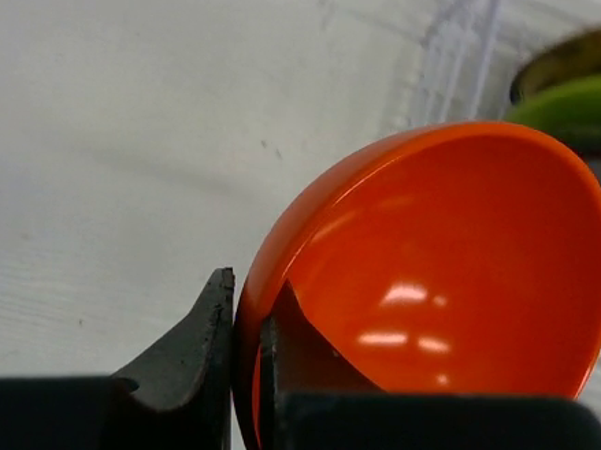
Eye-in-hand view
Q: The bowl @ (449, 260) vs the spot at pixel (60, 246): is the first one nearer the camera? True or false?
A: True.
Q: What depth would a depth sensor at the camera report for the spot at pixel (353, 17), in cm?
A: 34.8 centimeters.
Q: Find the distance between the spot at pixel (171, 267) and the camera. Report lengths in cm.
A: 33.5 centimeters.
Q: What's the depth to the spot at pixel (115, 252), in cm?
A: 32.6 centimeters.
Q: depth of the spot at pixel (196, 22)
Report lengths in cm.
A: 32.4 centimeters.
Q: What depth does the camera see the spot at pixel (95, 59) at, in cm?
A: 31.1 centimeters.
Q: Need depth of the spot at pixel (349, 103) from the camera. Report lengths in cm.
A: 35.4 centimeters.
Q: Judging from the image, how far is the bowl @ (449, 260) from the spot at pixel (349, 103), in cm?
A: 20.3 centimeters.
